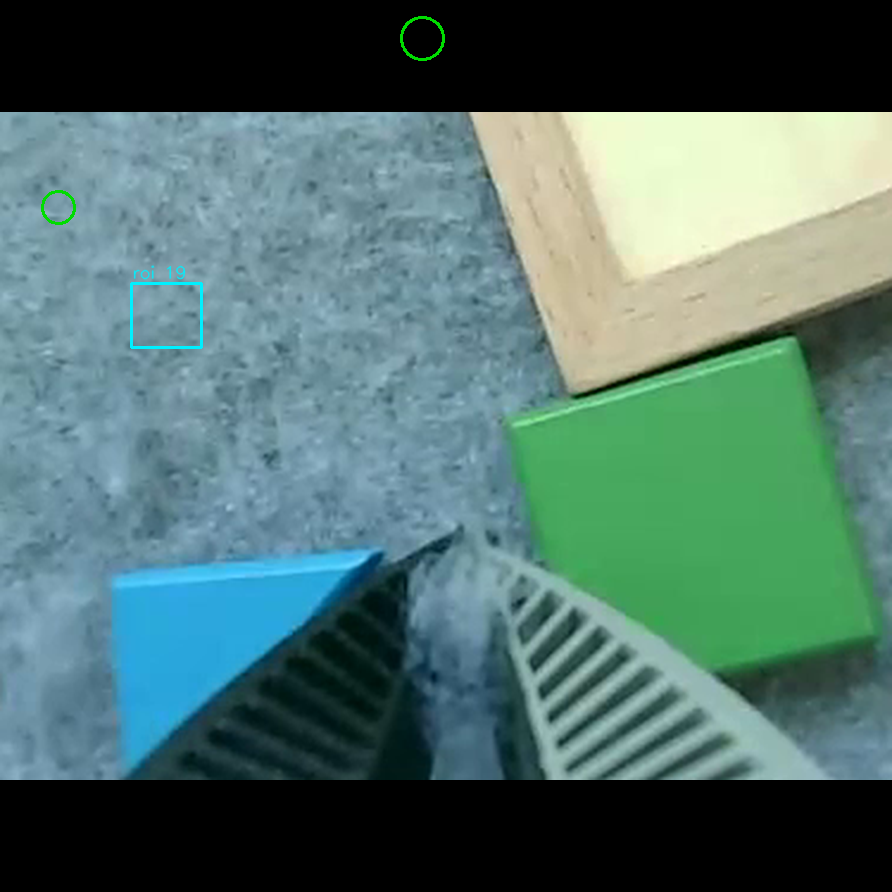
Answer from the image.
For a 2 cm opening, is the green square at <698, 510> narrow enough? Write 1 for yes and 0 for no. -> 0
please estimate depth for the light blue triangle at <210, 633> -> The range from the camera to the light blue triangle at <210, 633> is 12.9 cm.
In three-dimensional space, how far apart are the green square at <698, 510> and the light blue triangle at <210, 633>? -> Between the green square at <698, 510> and the light blue triangle at <210, 633>, the distance is 6.0 cm.
